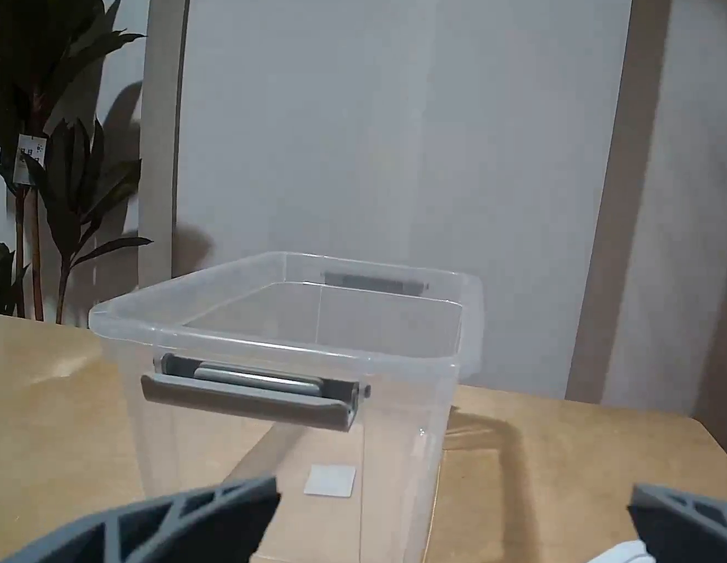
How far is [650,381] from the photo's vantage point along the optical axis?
1589 mm

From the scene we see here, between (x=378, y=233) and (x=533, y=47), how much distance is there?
0.690 metres

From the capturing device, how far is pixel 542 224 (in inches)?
55.37

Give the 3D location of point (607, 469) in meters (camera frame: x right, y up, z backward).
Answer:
(0.229, -0.177, -0.465)

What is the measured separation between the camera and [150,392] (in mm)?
246

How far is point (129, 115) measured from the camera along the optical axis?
62.89 inches

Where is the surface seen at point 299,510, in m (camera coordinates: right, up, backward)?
(-0.037, -0.120, -0.278)

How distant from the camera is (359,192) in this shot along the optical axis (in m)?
1.684

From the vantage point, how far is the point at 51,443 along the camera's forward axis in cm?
47.9

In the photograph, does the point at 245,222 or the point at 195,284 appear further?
the point at 245,222

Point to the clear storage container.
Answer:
(214, 455)

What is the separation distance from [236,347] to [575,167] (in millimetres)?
1316

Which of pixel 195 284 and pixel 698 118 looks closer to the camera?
pixel 195 284

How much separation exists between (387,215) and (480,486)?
4.254 ft

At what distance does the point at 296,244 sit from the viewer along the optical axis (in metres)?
1.758

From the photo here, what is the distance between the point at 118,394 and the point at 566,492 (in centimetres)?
47.6

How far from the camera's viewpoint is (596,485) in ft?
1.435
